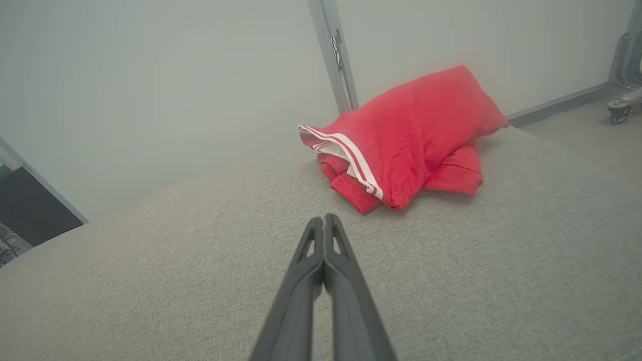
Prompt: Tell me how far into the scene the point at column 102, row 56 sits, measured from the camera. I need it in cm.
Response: 52.9 centimeters

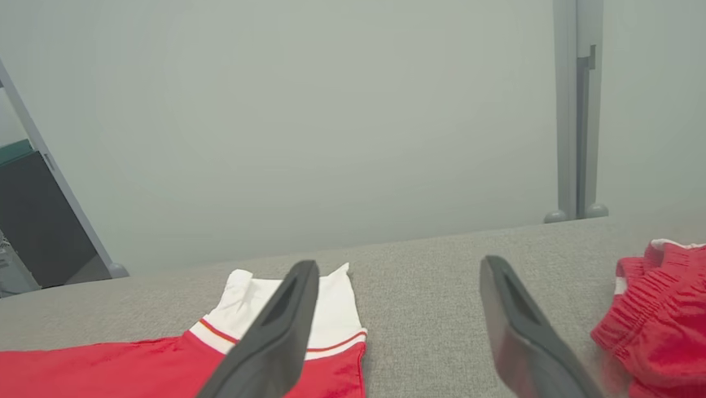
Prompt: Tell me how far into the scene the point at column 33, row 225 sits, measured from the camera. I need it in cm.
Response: 112.8 centimeters

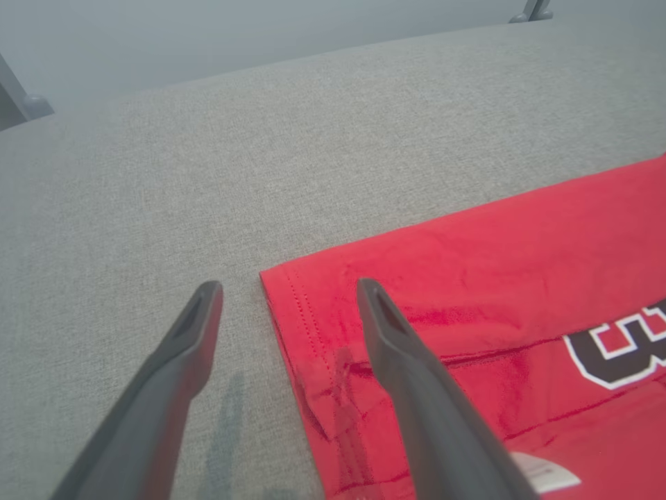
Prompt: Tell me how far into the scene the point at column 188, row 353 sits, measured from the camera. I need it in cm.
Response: 7.4 centimeters

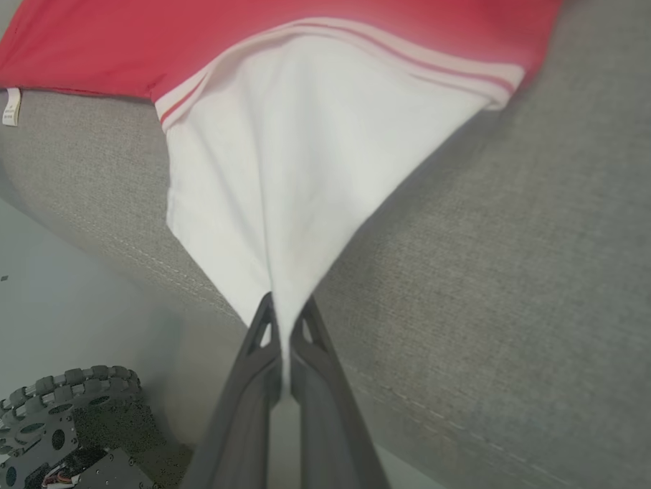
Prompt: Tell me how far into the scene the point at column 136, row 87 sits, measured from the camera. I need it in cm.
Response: 18.0 centimeters

